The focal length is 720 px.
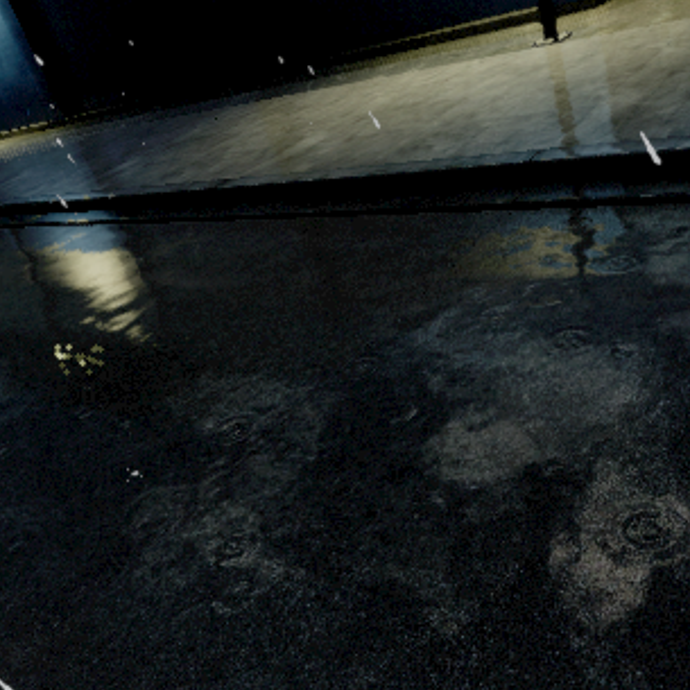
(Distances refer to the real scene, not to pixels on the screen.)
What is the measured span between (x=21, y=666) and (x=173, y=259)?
5.56m

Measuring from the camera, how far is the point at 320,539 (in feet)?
11.3

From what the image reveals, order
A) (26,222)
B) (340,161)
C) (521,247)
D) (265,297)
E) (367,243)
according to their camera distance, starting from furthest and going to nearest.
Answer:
1. (26,222)
2. (340,161)
3. (367,243)
4. (265,297)
5. (521,247)

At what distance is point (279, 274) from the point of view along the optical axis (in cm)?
679

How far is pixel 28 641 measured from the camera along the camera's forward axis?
3439mm

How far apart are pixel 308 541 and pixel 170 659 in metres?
0.80

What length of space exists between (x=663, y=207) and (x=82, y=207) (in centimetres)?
924

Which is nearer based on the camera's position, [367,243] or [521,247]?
[521,247]

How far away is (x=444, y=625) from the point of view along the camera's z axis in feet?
9.19

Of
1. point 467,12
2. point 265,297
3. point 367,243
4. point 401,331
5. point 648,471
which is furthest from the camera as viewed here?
point 467,12

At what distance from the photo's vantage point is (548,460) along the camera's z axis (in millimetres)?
3452

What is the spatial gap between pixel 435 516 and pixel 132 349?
377 centimetres

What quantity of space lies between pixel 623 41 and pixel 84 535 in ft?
30.8

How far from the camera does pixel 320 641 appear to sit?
292cm

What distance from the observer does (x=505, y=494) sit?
3339 millimetres

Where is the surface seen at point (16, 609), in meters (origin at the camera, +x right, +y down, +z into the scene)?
(-1.67, 1.36, 3.67)

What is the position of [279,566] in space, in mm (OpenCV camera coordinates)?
(-306, 1044, 3369)

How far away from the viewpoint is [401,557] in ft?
10.5

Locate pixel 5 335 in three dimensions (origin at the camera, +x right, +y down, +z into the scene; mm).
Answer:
(-3566, -83, 7653)

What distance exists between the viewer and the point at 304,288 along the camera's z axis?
20.7 ft

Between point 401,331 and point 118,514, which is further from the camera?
point 401,331

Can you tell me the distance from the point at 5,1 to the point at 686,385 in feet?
92.7
